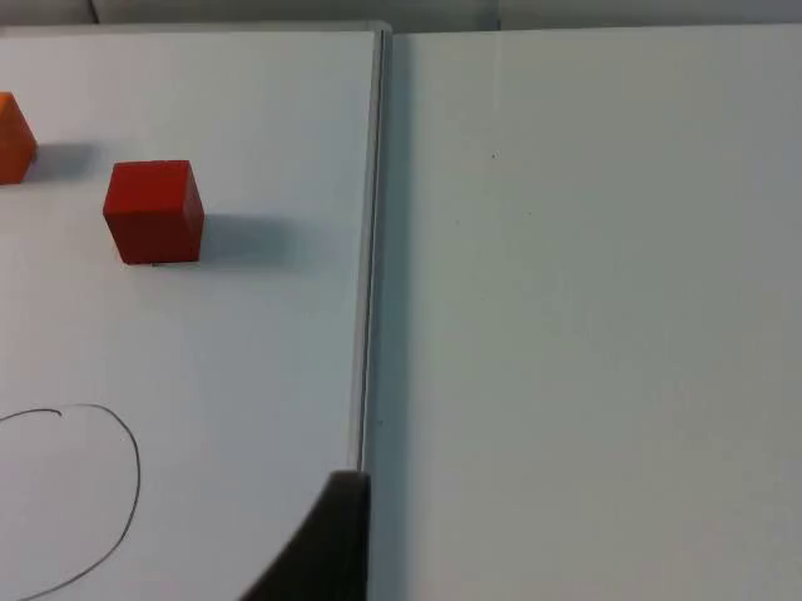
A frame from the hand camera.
How wide must the gripper open to fit around the red cube located at (152, 209)?
A. 47mm
B. 66mm
B. 66mm
